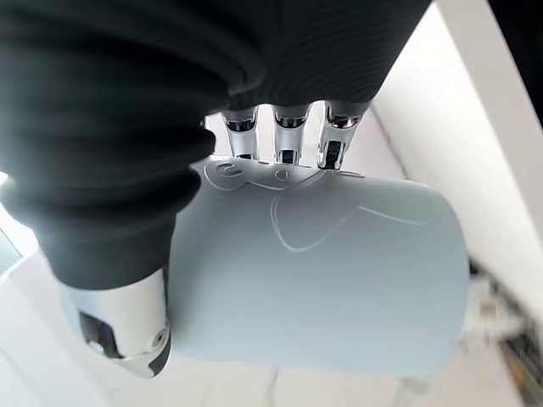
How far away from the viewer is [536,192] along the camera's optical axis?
315 mm

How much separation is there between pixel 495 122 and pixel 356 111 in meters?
0.302

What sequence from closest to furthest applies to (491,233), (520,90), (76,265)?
(76,265), (520,90), (491,233)

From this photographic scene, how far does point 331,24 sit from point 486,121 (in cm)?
35.8

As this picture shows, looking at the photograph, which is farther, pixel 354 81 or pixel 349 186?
pixel 349 186

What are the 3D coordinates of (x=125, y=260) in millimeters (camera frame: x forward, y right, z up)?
(66, -33, -11)

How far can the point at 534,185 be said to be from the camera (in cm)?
31.3

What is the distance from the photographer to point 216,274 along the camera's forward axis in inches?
4.29

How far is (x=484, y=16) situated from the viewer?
26.5 cm

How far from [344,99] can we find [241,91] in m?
0.041

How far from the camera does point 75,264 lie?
0.208ft

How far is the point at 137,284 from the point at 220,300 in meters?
0.046

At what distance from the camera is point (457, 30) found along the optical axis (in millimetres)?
281

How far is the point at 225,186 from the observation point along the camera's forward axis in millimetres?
116

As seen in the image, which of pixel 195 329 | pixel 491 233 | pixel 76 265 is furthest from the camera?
pixel 491 233

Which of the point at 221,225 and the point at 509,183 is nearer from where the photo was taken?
the point at 221,225

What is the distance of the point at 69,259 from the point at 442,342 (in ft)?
0.457

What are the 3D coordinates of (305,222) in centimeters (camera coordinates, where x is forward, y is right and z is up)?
(11.5, 2.0, -0.2)

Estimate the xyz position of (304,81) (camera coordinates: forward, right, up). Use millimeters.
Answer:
(82, 14, 41)

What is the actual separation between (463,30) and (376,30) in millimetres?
319

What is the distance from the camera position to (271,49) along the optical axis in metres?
0.065

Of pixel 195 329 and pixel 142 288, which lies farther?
pixel 195 329

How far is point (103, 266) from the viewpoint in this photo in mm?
65
